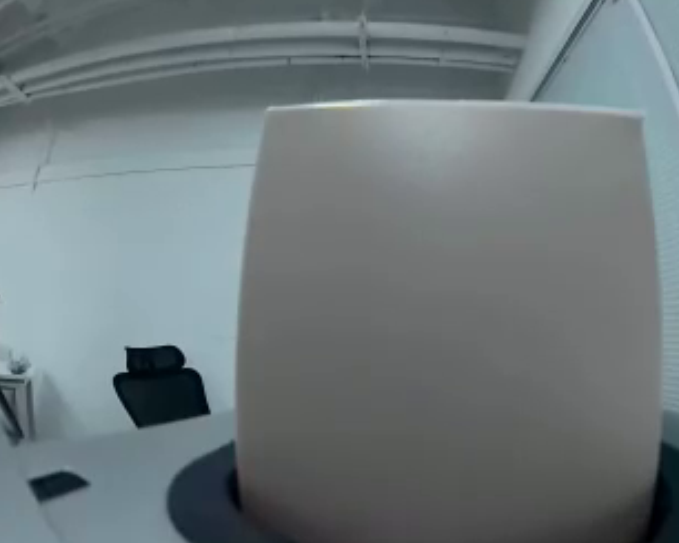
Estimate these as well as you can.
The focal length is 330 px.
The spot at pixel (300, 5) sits 220.2 cm from the camera.
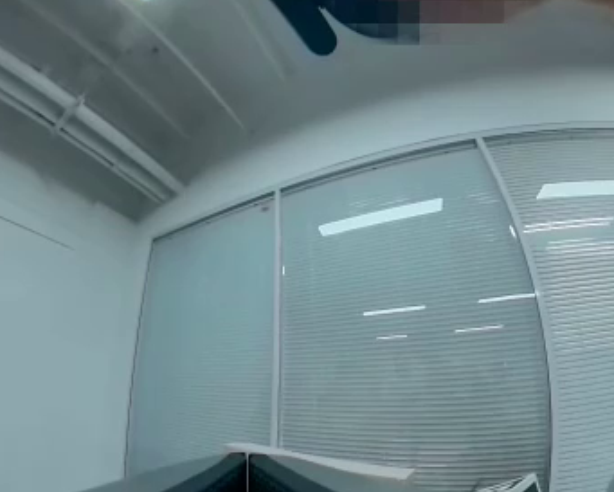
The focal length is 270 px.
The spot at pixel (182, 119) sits 240.6 cm from the camera.
